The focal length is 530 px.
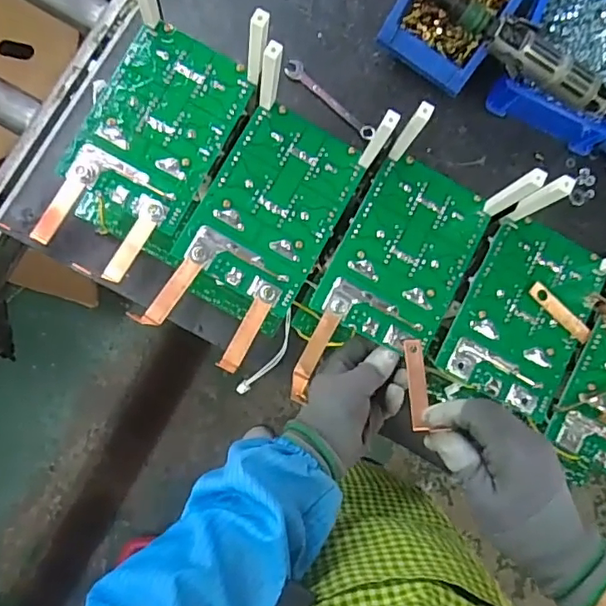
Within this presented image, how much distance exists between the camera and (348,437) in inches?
17.39

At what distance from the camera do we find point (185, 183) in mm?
463

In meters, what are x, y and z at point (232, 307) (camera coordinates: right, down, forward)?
(-0.073, 0.005, 0.549)

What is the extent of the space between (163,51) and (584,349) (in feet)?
1.51

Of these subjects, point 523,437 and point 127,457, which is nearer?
point 523,437

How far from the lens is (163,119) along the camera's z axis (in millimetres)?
465

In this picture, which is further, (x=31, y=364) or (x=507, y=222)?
(x=31, y=364)

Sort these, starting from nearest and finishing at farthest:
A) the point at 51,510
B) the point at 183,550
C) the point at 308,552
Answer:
the point at 183,550 < the point at 308,552 < the point at 51,510

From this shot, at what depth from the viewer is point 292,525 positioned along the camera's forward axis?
1.309 ft

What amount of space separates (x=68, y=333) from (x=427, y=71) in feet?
3.26

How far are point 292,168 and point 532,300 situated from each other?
0.813ft

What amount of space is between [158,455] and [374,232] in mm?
967

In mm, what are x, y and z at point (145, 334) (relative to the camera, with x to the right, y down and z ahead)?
(-372, 74, 1264)

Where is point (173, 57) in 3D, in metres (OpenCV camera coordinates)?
(-0.115, -0.216, 0.471)

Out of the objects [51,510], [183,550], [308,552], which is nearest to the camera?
[183,550]

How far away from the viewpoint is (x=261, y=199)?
0.47m

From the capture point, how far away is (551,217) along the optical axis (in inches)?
25.66

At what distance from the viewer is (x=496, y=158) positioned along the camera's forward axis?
64.2 centimetres

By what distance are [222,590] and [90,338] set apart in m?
1.02

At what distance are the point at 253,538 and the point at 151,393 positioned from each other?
0.96m

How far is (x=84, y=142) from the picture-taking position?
452mm

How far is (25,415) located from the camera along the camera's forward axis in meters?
1.24

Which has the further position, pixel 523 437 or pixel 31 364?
pixel 31 364
